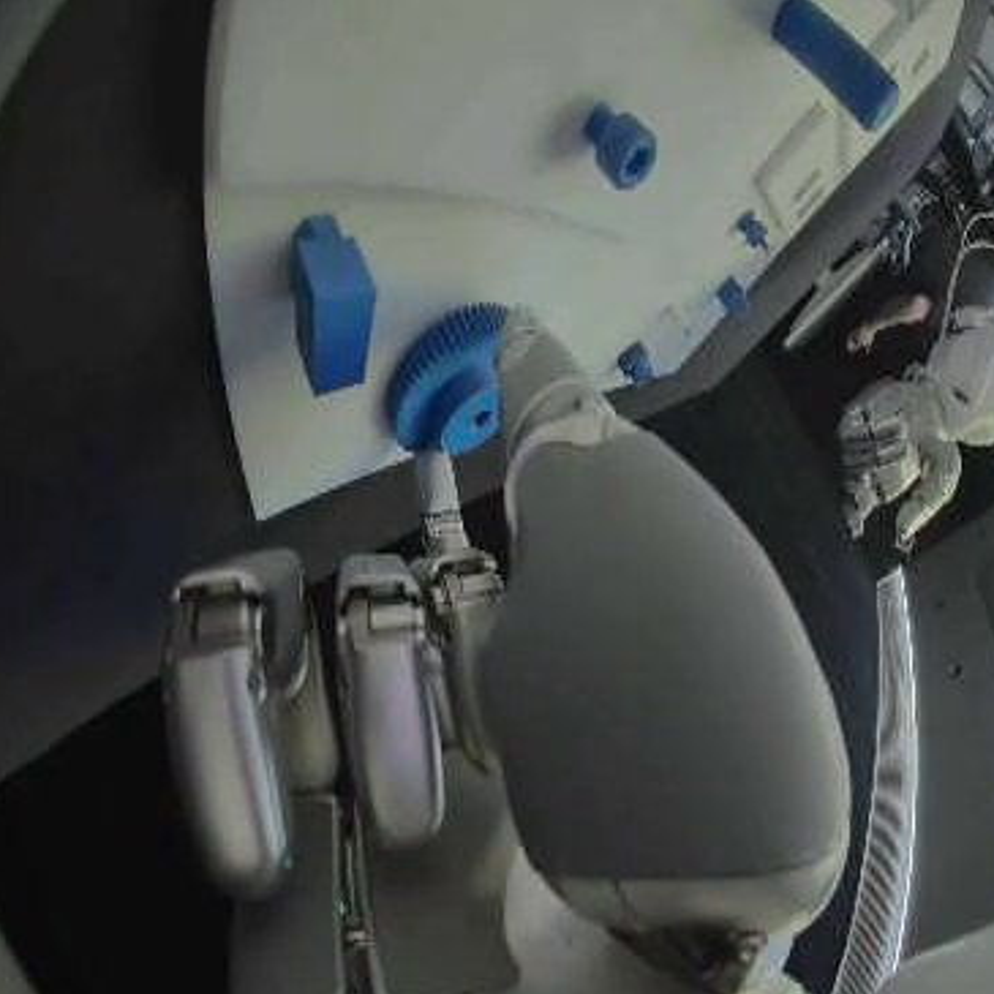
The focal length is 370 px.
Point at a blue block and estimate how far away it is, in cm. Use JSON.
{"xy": [333, 290], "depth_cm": 5.3}
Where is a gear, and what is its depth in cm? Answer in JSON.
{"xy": [442, 396], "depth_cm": 11.9}
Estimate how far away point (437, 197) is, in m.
0.070
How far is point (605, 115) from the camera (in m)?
0.063
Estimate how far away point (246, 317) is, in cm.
6.4
